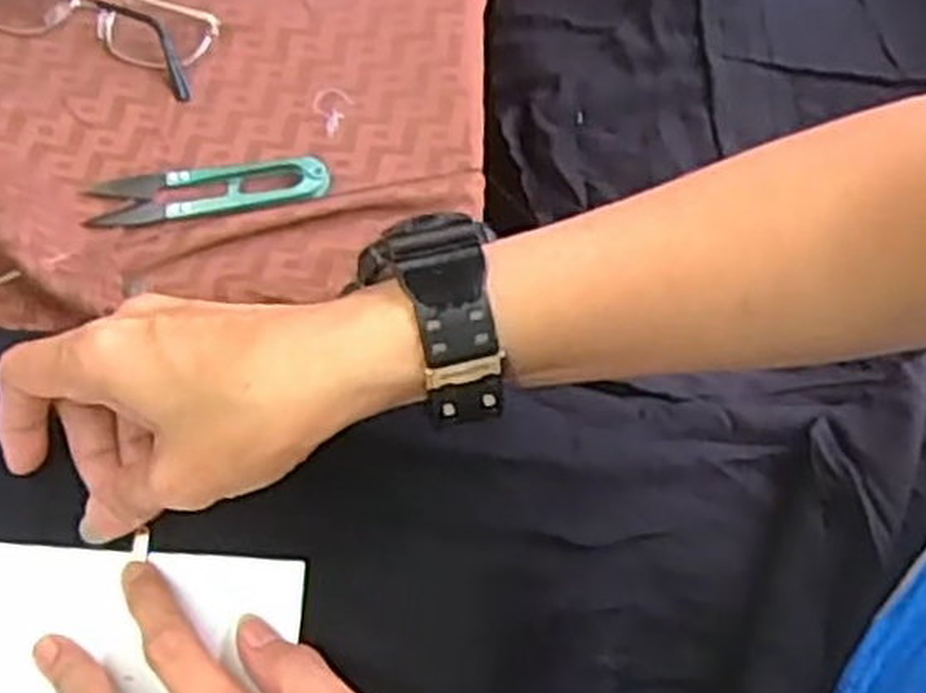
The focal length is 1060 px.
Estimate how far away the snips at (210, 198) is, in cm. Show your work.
Edge pixels: (90, 217), (331, 183)
True size ≈ 10.4 cm
Apparent size = √((331 − 90)² + (217 − 183)²) = 243 px
Depth = focal length × true size / apparent size = 1060 × 10.4 / 243 = 45.4 cm
